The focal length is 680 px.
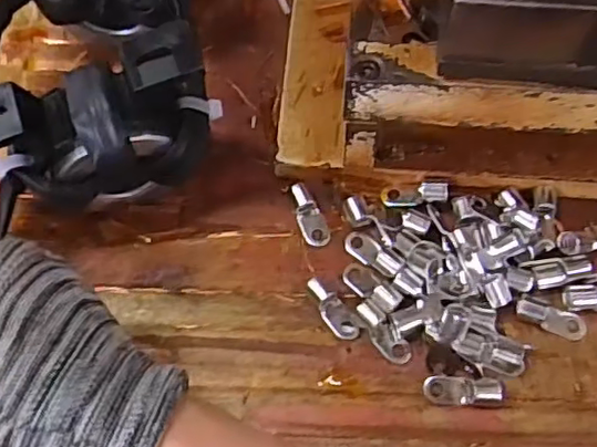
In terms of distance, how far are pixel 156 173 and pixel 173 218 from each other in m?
0.038

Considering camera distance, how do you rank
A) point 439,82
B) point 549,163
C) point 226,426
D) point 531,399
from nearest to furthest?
point 226,426, point 439,82, point 531,399, point 549,163

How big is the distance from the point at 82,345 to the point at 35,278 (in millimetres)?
28

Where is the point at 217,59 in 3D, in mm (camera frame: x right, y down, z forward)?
(-45, -91, 377)

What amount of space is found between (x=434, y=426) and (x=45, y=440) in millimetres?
155

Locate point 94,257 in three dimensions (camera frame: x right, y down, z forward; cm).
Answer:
(-9.6, 1.6, 32.5)

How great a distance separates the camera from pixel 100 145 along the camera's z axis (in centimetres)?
27.5

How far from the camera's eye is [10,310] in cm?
21.7

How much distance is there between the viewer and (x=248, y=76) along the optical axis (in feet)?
1.209

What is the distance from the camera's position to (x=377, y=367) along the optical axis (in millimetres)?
299

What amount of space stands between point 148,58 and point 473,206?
16.1cm

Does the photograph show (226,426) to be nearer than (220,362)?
Yes

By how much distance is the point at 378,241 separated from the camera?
32.0 cm

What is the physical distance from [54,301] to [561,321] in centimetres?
21.2

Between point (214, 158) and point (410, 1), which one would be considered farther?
point (214, 158)

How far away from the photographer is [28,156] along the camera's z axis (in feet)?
0.961

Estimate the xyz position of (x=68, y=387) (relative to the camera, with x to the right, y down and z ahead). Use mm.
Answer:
(-71, 51, 213)

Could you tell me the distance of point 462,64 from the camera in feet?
0.828

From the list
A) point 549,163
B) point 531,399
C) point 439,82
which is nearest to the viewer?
point 439,82

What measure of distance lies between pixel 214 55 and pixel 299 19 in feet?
0.169

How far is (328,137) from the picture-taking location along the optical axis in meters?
0.332

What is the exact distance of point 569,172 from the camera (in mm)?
320

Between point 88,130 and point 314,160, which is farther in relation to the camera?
point 314,160
